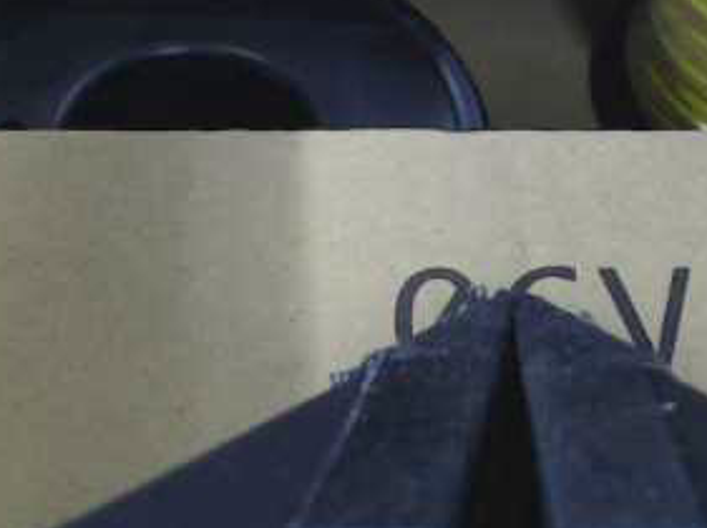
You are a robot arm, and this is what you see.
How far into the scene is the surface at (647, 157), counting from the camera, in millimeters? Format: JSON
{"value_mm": 163}
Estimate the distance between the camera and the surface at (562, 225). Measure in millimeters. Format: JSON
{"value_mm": 158}
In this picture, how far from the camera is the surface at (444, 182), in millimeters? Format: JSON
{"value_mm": 162}
